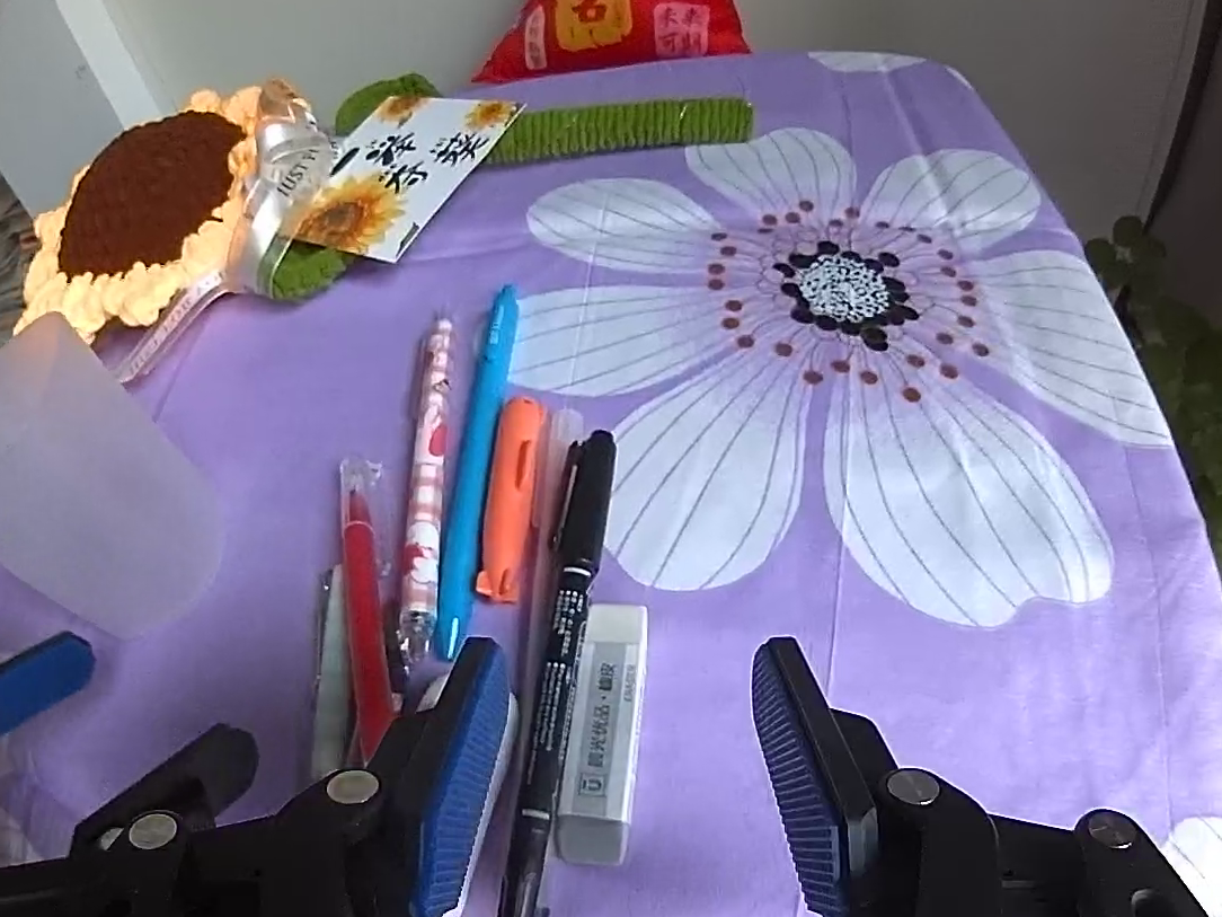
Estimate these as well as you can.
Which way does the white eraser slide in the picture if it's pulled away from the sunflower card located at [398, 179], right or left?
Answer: Right
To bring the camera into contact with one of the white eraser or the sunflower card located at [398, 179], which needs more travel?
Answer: The sunflower card
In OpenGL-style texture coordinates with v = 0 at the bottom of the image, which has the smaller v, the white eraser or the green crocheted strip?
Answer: The white eraser
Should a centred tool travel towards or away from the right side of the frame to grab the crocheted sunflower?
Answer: Away from
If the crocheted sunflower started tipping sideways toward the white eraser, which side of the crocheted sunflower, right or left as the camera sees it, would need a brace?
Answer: Right
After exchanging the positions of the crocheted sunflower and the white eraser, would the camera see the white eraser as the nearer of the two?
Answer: No
